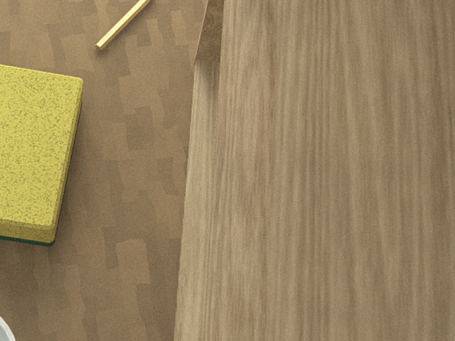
From the surface at <206, 106>, how far is the surface at <446, 129>, in centimetres?
roughly 40.3cm

For this image, determine the depth of the surface at <195, 339>. [centimetres]
roughly 64.2cm

Judging from the image, how far is the surface at <106, 125> from the surface at <450, 165>, in centimetres?
roughly 41.9cm

Tell me the distance between the surface at <195, 339> and the surface at <205, 19>. [centimetres]
roughly 21.7cm

Guess how far the surface at <450, 165> is from the lens. [centimetres]
roughly 32.1cm

Estimate how far from the lens the surface at <45, 209> is. [centimetres]
roughly 64.0cm

camera-to-surface at <106, 125> minus camera-to-surface at <446, 129>, in centimetres?
roughly 38.2cm

Estimate depth: the surface at <206, 106>. [centimetres]
roughly 72.0cm

